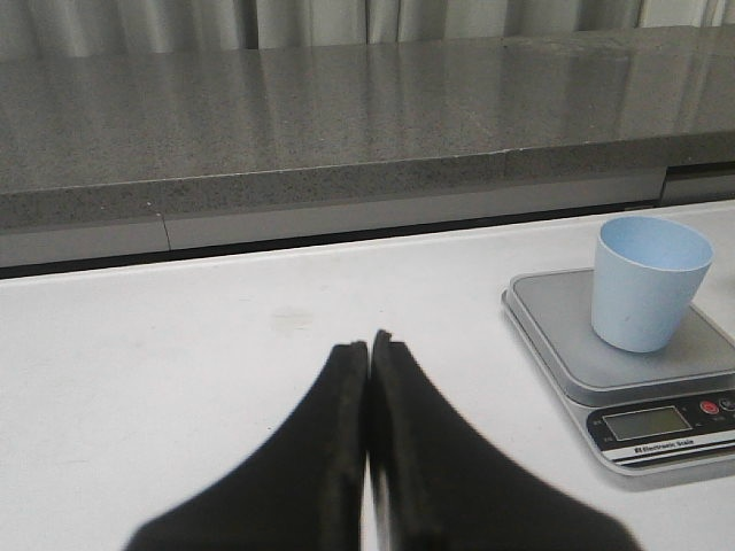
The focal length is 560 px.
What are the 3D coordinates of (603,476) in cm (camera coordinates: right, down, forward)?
(15.4, 14.9, 37.3)

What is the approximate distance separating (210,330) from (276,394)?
0.350 ft

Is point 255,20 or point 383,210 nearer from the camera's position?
point 383,210

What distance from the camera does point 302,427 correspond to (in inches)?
3.38

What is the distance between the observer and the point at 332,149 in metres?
0.628

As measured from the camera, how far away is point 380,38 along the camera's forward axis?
114.2 cm

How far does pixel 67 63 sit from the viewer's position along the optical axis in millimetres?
1007

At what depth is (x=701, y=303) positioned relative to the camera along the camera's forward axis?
0.532 m

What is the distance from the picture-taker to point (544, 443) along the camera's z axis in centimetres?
39.7

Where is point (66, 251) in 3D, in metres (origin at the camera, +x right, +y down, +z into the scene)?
(-0.315, 0.002, 0.592)

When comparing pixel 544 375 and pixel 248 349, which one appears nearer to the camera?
pixel 544 375

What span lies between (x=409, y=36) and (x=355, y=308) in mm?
797

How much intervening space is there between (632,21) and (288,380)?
1.177 metres

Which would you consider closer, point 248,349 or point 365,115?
point 248,349

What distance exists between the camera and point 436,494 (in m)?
0.066

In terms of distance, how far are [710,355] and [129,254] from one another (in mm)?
549

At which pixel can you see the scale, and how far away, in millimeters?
(643, 379), 402 millimeters

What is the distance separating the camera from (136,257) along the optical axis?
614 mm
